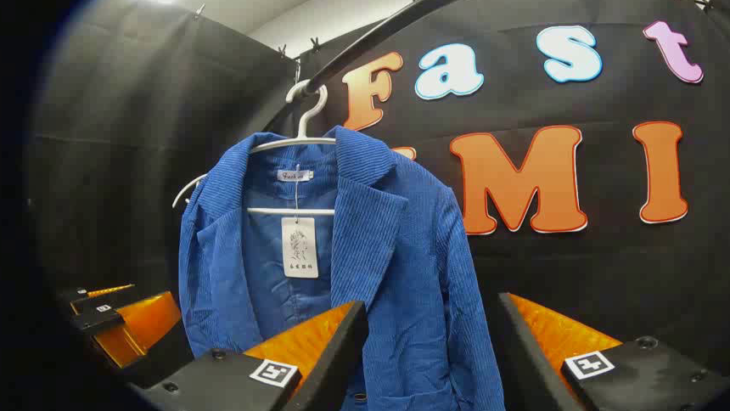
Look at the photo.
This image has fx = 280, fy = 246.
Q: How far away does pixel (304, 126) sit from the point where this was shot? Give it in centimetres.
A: 36.1
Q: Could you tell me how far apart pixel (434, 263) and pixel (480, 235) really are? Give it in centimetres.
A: 51.3
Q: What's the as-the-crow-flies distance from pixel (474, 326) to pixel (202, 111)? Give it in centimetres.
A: 125.3
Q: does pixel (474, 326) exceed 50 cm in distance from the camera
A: No.
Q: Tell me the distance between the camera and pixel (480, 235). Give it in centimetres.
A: 75.9
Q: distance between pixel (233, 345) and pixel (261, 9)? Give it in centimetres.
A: 293.2
